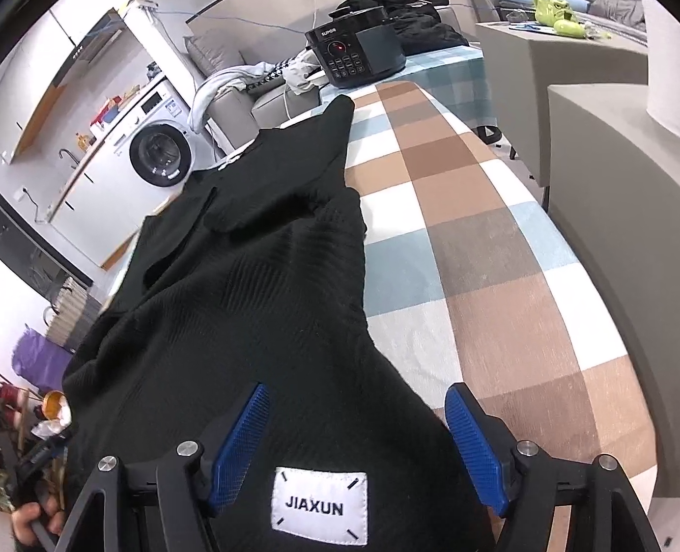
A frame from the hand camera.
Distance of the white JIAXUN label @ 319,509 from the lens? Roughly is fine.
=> 126mm
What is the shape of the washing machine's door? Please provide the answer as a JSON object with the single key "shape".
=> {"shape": "round"}
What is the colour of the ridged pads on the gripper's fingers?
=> Blue
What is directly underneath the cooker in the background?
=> A checked cloth
